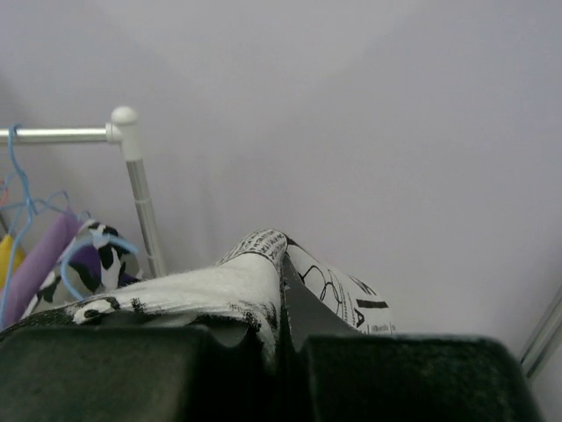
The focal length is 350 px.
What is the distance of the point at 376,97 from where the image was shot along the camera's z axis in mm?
506

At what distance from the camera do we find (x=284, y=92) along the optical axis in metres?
0.533

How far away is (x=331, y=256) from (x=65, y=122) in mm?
570

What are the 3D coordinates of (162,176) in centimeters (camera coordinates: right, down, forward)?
(-22.9, -7.2, 66.2)

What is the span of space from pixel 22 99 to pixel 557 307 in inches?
41.26

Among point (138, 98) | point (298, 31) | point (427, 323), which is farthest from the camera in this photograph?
point (427, 323)

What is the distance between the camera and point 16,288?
46.8 centimetres

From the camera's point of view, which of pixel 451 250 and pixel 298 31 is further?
pixel 451 250

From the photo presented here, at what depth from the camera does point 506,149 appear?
19.65 inches

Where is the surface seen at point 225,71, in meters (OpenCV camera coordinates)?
(-0.087, -0.223, 0.538)

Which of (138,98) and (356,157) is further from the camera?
(138,98)

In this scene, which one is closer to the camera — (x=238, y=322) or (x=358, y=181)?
(x=238, y=322)

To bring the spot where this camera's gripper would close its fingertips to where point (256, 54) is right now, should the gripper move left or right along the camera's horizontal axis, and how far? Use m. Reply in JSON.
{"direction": "left", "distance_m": 0.033}

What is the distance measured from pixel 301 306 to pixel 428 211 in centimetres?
54.2

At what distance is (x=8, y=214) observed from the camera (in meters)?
0.820

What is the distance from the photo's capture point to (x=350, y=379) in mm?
31

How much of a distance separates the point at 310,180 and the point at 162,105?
11.22 inches

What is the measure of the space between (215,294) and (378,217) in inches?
21.32

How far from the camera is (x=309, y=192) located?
0.606m

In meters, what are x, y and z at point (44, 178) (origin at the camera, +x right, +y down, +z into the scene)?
(-0.512, -0.077, 0.736)

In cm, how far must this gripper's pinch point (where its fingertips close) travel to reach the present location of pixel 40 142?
38.6

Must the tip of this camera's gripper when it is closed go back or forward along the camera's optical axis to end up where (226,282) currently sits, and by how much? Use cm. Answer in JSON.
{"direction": "back", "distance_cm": 4.6}

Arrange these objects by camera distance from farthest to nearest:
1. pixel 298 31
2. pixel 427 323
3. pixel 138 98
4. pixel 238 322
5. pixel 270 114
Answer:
pixel 427 323 → pixel 138 98 → pixel 270 114 → pixel 298 31 → pixel 238 322

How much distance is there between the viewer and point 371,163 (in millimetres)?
556

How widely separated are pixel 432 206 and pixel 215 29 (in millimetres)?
440

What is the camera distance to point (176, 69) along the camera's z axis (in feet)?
1.814

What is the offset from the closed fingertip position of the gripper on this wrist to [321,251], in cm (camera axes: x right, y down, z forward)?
(8.2, 5.3, 51.5)
